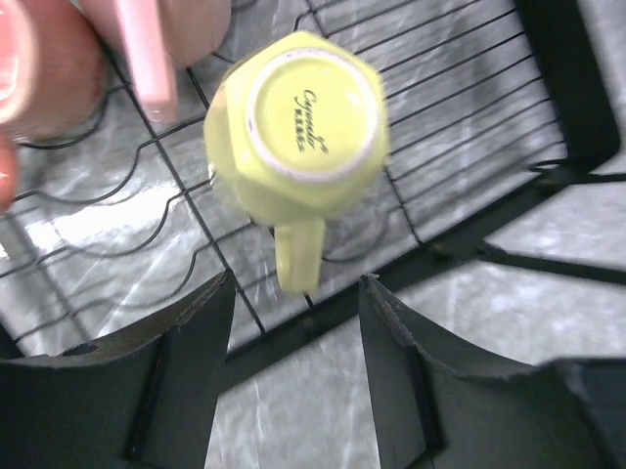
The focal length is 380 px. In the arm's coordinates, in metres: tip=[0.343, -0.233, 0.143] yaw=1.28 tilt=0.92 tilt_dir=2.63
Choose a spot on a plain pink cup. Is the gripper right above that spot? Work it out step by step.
Plain pink cup: at (163, 34)
Where the gripper would land: (277, 272)
Gap right in the picture ~ -0.053 m
Gap up in the picture ~ 0.103 m
Picture right, in the arm's axes = (cos(yaw), sin(yaw)) = (cos(1.28), sin(1.28)) = (0.287, 0.958)
Picture up, in the arm's axes = (-sin(yaw), cos(yaw)) = (-0.958, 0.287)
Move = gap right * picture right + gap up * picture up = -0.053 * (0.287, 0.958) + 0.103 * (-0.958, 0.287) = (-0.114, -0.021) m
Target = tip + move = (0.343, -0.233) + (-0.114, -0.021) = (0.229, -0.254) m
Distance to move = sqrt((-0.114)**2 + (-0.021)**2) = 0.116 m
Lined up (within 0.02 m)? 0.116 >= 0.02, so no
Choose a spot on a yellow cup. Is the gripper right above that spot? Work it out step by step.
Yellow cup: at (296, 134)
Where the gripper would land: (277, 272)
Gap right in the picture ~ -0.004 m
Gap up in the picture ~ 0.053 m
Picture right, in the arm's axes = (cos(yaw), sin(yaw)) = (cos(1.28), sin(1.28)) = (0.287, 0.958)
Picture up, in the arm's axes = (-sin(yaw), cos(yaw)) = (-0.958, 0.287)
Move = gap right * picture right + gap up * picture up = -0.004 * (0.287, 0.958) + 0.053 * (-0.958, 0.287) = (-0.052, 0.011) m
Target = tip + move = (0.343, -0.233) + (-0.052, 0.011) = (0.291, -0.222) m
Distance to move = sqrt((-0.052)**2 + 0.011**2) = 0.053 m
Lined up (within 0.02 m)? 0.053 >= 0.02, so no
